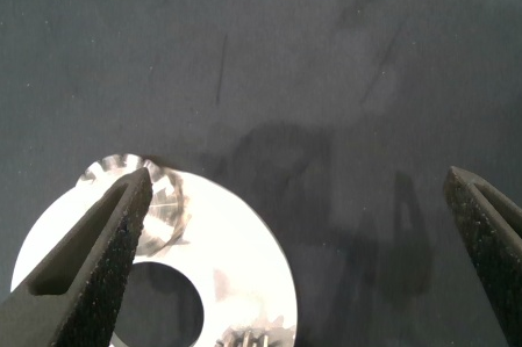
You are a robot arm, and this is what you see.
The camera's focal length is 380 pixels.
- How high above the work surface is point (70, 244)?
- 9.3 centimeters
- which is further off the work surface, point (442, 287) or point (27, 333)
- point (27, 333)
